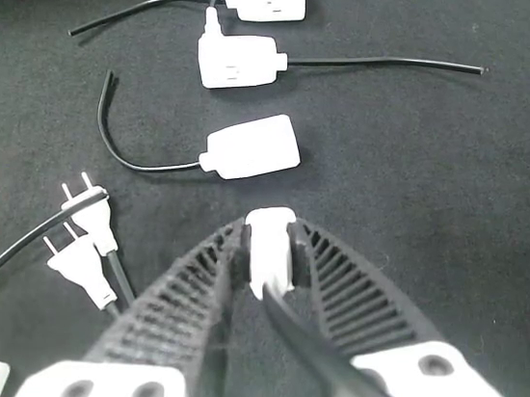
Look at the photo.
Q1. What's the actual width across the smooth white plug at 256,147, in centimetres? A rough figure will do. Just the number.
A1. 3

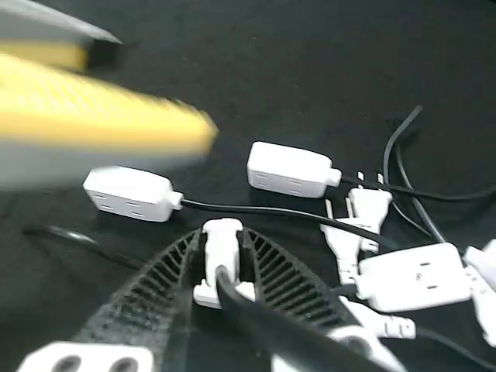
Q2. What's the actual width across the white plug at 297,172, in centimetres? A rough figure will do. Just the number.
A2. 3

